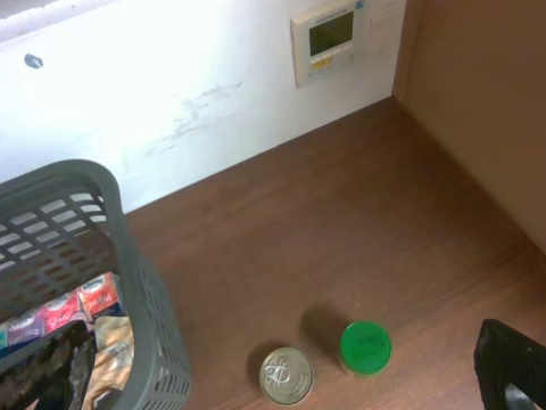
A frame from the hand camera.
Query: If you stood beside the camera facing the same way as the lens, which side is the green-and-red labelled jar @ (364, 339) on, left or right?
Result: Right.
Query: Compared with the spot now at the image centre, does the green-and-red labelled jar slip out of the picture later or earlier when the camera turns right?
Result: Later.
